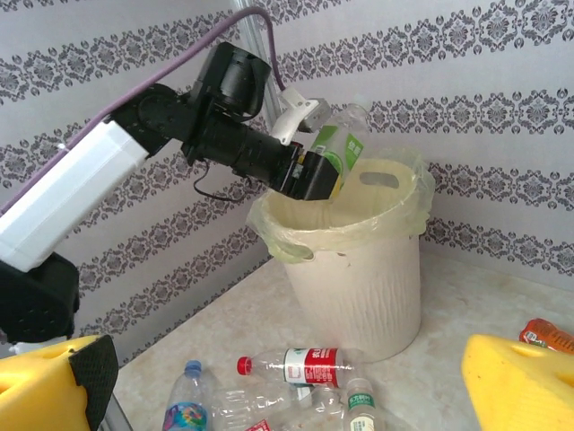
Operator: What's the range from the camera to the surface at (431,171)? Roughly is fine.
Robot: Looking through the camera, the surface at (431,171) is about 29 in away.
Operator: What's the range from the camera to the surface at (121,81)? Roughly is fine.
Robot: Looking through the camera, the surface at (121,81) is about 29 in away.
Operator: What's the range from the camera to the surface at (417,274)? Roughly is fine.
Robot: Looking through the camera, the surface at (417,274) is about 24 in away.
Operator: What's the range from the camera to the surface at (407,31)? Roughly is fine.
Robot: Looking through the camera, the surface at (407,31) is about 25 in away.
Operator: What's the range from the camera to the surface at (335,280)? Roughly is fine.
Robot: Looking through the camera, the surface at (335,280) is about 21 in away.
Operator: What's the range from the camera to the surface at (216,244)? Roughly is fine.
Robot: Looking through the camera, the surface at (216,244) is about 38 in away.
